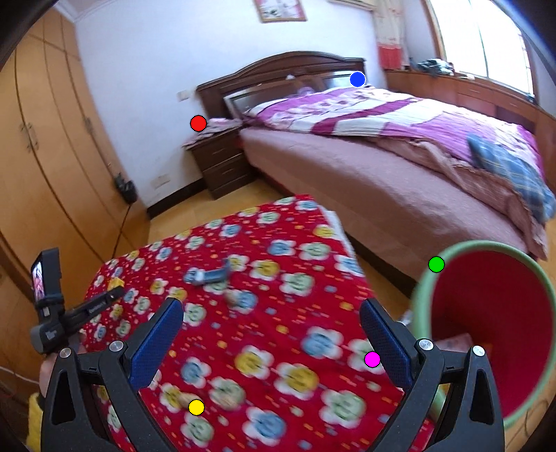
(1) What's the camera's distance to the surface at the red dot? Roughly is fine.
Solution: About 1.7 m
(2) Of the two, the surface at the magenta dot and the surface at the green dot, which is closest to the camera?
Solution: The surface at the magenta dot
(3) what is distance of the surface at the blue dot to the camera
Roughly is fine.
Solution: About 1.9 m
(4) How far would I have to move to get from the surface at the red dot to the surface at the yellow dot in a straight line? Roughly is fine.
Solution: About 2.0 m
